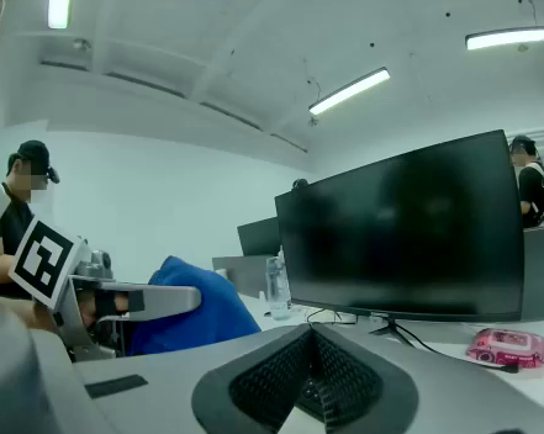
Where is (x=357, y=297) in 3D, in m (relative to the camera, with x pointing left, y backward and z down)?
(-0.207, -0.406, 0.204)

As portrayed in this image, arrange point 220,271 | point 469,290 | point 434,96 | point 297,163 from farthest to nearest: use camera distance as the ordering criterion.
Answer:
1. point 297,163
2. point 434,96
3. point 220,271
4. point 469,290

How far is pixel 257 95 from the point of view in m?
2.822

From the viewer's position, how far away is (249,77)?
2.453 meters

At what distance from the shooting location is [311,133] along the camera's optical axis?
384.0 cm

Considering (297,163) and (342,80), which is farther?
(297,163)

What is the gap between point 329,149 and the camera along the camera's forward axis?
385.9 centimetres

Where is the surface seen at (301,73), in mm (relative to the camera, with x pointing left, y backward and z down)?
(-340, -2373, -2124)

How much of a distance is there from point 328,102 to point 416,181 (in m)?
2.508

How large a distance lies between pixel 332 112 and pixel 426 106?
67.57 inches

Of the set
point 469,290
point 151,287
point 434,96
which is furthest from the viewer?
point 434,96

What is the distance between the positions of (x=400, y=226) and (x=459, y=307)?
212 millimetres

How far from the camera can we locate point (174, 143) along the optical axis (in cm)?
231.0

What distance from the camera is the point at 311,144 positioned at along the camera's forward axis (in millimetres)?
4178

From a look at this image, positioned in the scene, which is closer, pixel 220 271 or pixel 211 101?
pixel 220 271

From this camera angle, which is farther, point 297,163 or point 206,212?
point 297,163

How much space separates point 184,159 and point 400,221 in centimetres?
257.1

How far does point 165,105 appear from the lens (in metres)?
2.372

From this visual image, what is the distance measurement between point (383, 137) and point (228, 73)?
9.175 ft

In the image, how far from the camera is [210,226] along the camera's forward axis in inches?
93.93

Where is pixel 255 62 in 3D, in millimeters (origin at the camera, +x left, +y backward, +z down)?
(310, -2204, -2105)

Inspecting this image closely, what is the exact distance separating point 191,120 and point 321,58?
2.011 m

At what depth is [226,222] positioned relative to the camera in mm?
2539
